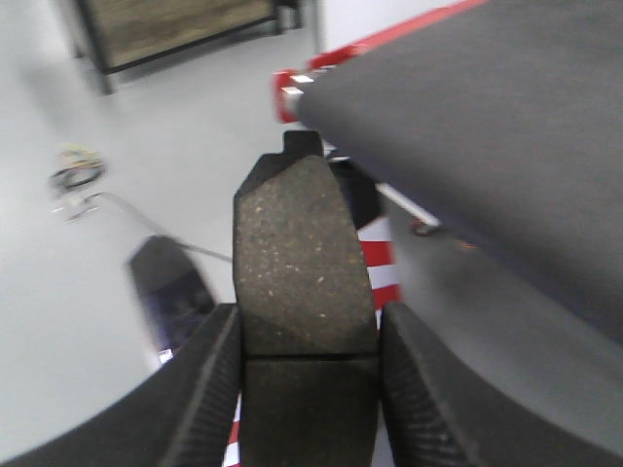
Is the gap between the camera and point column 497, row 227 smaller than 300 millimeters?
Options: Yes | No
No
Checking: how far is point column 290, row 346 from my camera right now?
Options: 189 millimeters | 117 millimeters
117 millimeters
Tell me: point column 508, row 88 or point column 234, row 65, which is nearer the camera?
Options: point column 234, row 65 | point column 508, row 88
point column 508, row 88
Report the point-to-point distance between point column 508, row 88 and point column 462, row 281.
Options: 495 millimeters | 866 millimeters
866 millimeters
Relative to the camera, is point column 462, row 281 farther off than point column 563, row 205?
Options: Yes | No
Yes
